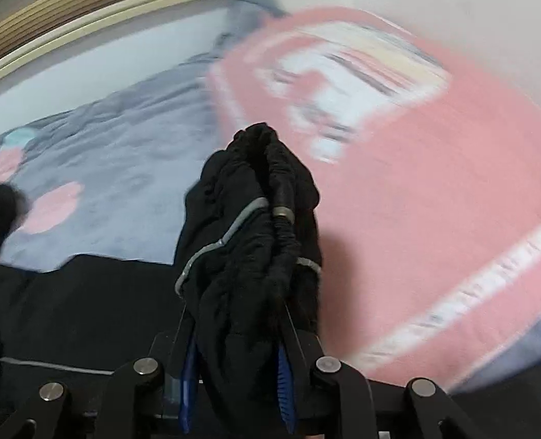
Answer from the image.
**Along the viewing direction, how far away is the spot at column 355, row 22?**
About 44.8 cm from the camera.

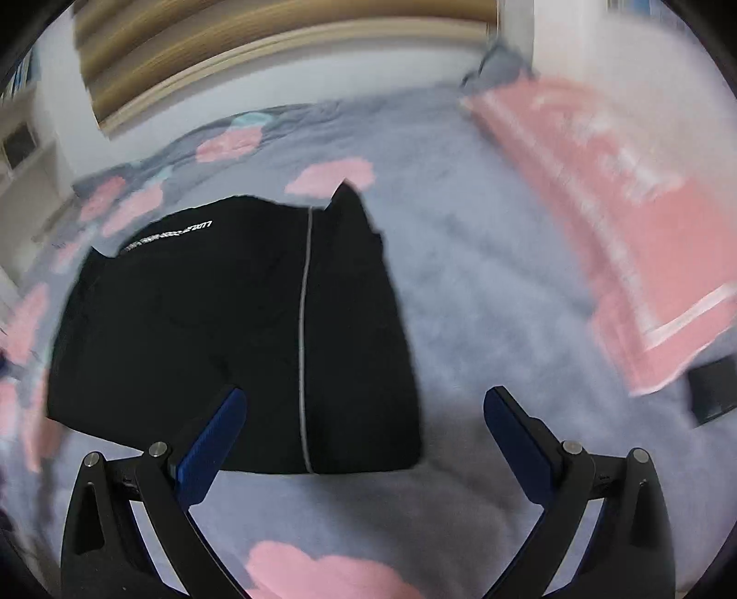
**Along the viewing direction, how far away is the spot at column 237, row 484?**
About 18.0 cm from the camera.

